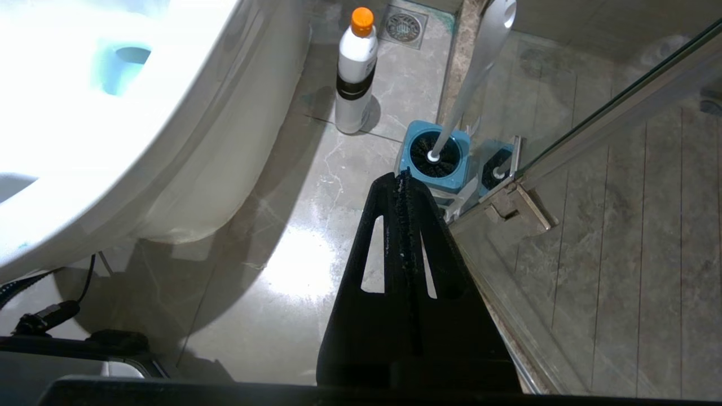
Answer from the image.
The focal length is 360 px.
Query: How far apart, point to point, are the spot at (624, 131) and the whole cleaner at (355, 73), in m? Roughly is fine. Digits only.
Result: 0.39
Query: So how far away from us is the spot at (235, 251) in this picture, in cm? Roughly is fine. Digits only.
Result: 64
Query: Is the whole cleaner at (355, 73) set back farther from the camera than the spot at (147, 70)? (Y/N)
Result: Y
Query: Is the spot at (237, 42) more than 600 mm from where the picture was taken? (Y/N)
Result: N
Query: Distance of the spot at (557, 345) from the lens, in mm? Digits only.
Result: 620
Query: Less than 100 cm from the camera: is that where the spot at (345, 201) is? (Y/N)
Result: Y
